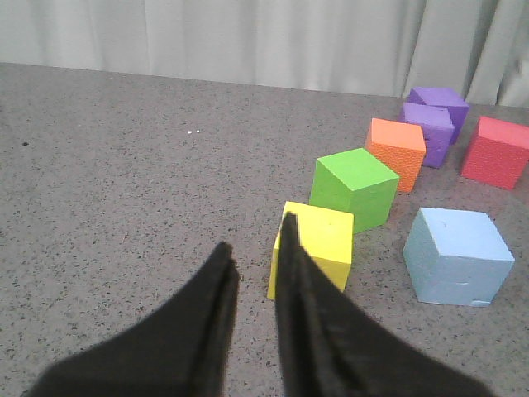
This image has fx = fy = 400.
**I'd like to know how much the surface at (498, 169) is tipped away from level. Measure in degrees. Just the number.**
89

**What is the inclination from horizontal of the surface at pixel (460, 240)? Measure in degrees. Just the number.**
1

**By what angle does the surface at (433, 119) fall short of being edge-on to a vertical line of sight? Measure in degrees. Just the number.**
88

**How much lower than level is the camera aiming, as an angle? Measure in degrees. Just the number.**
39

